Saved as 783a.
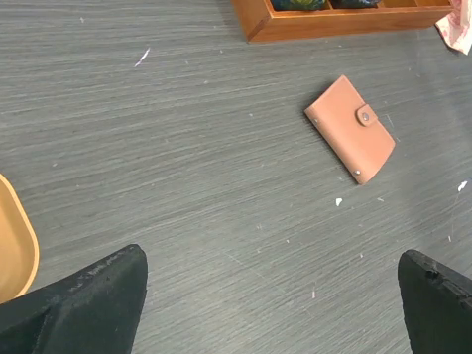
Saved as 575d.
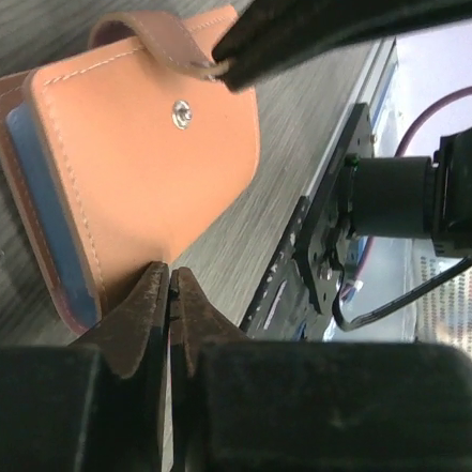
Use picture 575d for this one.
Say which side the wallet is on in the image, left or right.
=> left
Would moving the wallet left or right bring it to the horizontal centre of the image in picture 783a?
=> left
